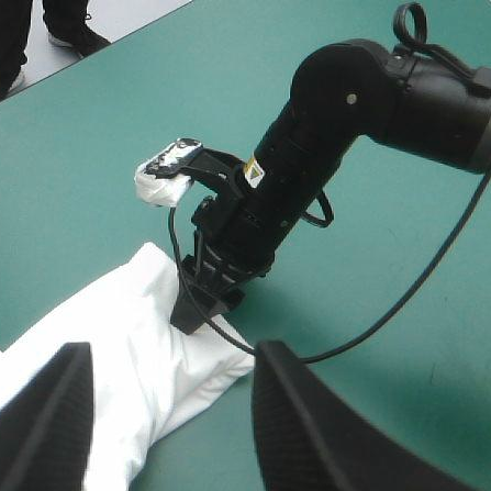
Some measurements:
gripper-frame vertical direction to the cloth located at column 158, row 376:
Down.
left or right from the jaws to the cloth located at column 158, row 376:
Left.
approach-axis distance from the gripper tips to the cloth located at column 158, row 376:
300 millimeters.
